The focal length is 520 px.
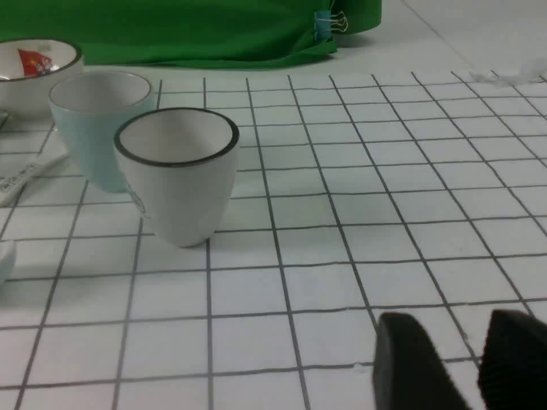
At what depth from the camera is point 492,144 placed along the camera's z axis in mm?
469

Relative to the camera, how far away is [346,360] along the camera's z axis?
27.8cm

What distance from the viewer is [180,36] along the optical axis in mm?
603

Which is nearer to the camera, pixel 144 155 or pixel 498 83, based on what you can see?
pixel 144 155

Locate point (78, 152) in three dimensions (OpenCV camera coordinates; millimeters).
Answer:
(-141, -38, 374)

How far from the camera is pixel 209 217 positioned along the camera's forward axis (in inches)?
13.09

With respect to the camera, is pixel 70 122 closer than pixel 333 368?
No

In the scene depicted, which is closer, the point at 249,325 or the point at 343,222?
the point at 249,325

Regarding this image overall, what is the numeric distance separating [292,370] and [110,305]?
0.116 metres

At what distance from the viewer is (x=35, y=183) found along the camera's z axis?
1.334 ft

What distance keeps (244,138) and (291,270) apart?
17.6 centimetres

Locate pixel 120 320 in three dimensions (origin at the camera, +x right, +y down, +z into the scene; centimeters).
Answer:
(-8.8, 6.7, 29.7)

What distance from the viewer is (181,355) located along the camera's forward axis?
0.278 meters

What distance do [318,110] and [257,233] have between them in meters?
0.202

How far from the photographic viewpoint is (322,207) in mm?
389

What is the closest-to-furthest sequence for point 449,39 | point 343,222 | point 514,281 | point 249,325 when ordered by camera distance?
point 249,325
point 514,281
point 343,222
point 449,39

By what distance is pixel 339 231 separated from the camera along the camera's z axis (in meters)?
0.366

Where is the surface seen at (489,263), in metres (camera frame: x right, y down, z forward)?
(0.141, 0.038, 0.341)

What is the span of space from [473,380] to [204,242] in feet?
0.608

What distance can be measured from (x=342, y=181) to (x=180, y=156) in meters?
0.135

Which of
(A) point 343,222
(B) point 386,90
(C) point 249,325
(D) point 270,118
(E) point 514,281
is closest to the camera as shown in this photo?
(C) point 249,325

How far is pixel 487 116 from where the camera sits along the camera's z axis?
1.676ft

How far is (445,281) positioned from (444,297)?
0.014m
